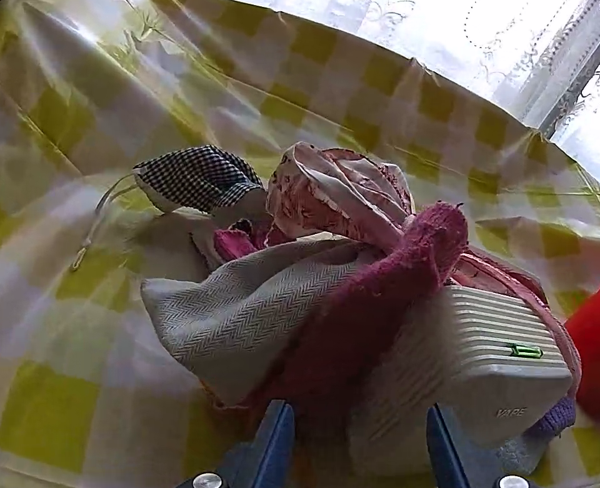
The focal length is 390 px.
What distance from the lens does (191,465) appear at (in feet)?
0.575

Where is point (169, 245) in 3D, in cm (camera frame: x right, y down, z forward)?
(-10.6, -0.1, 30.0)

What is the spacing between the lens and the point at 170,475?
0.167 m

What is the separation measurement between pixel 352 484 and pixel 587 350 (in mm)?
291

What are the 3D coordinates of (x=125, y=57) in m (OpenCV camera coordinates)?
(-0.179, -0.192, 0.329)

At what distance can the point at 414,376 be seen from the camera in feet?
0.498

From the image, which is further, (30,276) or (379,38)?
(379,38)

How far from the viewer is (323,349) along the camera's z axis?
161mm

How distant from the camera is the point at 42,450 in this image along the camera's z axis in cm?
14.9

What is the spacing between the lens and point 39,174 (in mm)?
259

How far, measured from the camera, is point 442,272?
0.151 meters

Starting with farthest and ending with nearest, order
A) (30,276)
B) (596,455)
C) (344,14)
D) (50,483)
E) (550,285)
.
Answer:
1. (344,14)
2. (550,285)
3. (596,455)
4. (30,276)
5. (50,483)

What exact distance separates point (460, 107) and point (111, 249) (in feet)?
1.790

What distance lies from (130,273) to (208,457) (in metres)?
0.145

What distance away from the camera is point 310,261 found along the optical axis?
18.0 cm

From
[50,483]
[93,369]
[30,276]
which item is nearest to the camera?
[50,483]

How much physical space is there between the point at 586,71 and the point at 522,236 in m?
0.417

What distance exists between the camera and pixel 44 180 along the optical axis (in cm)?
26.3

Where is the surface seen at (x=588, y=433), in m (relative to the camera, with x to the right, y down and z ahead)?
(0.287, 0.182, 0.271)

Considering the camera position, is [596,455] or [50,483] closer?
[50,483]

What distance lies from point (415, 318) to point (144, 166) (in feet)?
0.758

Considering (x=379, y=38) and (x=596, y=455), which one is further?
(x=379, y=38)

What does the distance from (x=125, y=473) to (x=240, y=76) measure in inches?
18.48
